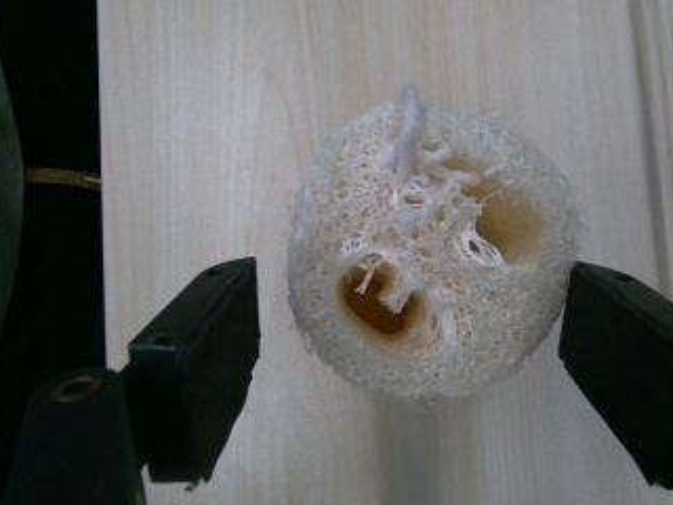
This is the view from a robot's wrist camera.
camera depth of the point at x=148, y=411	6.9 cm
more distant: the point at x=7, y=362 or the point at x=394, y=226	the point at x=7, y=362
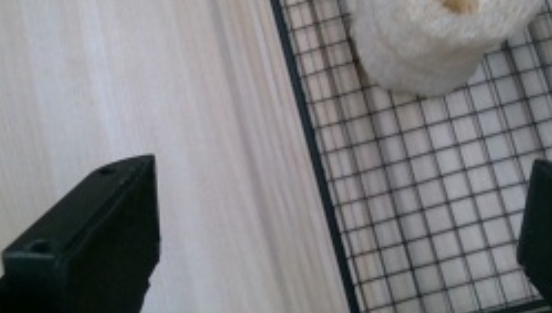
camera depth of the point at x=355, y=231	23.5 cm
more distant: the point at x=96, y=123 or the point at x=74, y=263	the point at x=96, y=123
